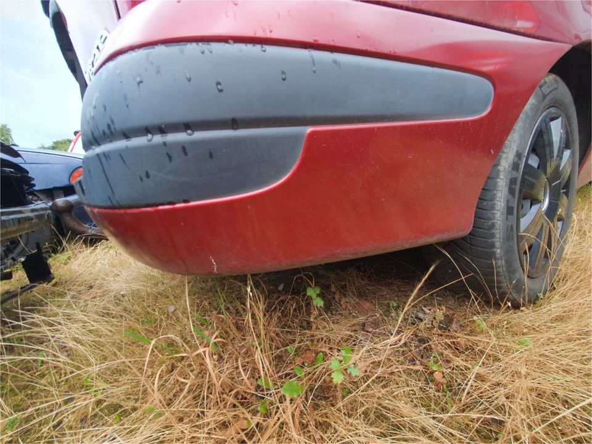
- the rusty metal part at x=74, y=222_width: 4.8 centimetres
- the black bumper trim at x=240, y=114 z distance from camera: 54.8 centimetres
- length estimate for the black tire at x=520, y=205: 57.1 centimetres
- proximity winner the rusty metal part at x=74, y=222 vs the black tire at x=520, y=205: the black tire
